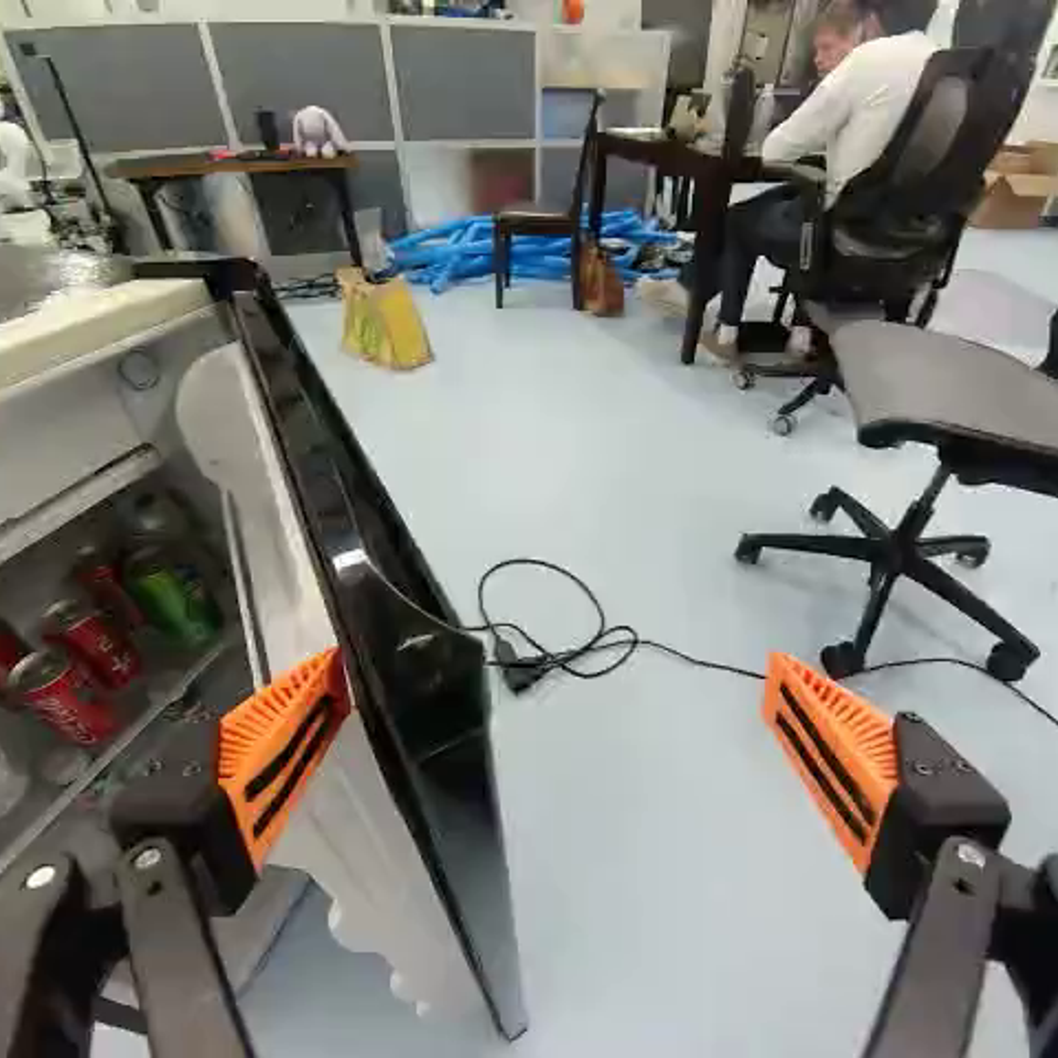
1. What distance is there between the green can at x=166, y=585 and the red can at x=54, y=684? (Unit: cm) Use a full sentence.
The distance separating the green can at x=166, y=585 and the red can at x=54, y=684 is roughly 13.7 centimetres.
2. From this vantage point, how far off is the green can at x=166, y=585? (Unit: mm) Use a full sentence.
The green can at x=166, y=585 is at a depth of 586 millimetres.
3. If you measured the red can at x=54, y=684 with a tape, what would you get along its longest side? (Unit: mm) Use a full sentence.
In real life, the red can at x=54, y=684 is about 108 millimetres long.
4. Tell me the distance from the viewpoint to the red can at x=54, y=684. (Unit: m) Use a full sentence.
The camera sees the red can at x=54, y=684 at a depth of 0.485 metres.
